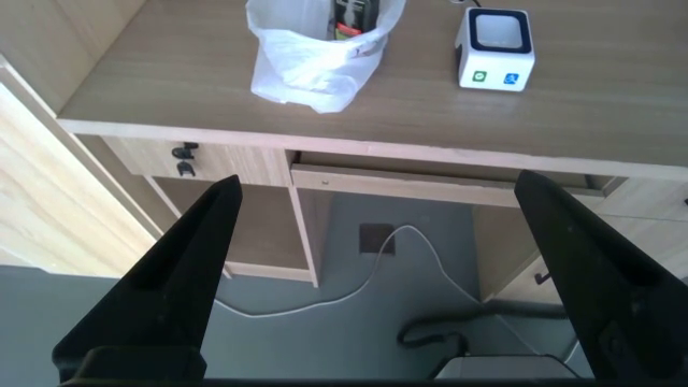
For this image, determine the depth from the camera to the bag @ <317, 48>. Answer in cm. 42.1
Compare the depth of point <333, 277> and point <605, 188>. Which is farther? point <333, 277>
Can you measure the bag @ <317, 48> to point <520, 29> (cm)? 29.4
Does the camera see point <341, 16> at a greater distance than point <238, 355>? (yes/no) no
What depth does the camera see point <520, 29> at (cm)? 49.9
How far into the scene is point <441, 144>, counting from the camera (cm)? 45.9
